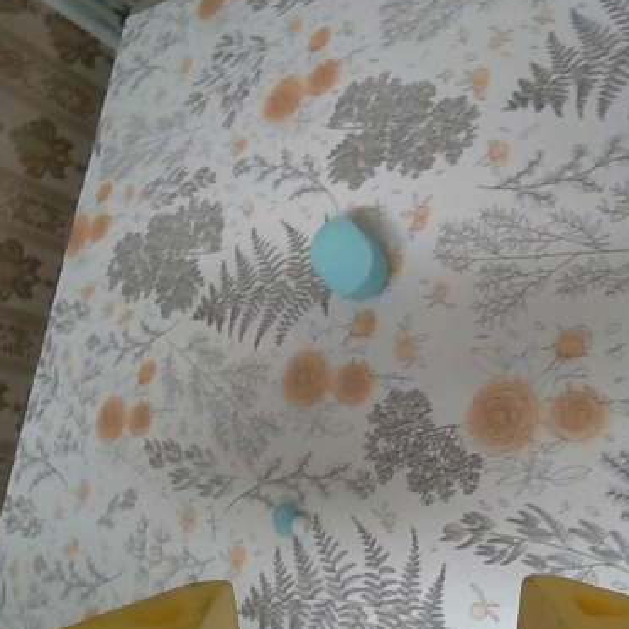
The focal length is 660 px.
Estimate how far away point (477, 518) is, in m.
0.361
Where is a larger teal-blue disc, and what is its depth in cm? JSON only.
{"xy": [352, 256], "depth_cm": 42.2}
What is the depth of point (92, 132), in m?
0.775
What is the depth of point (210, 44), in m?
0.615
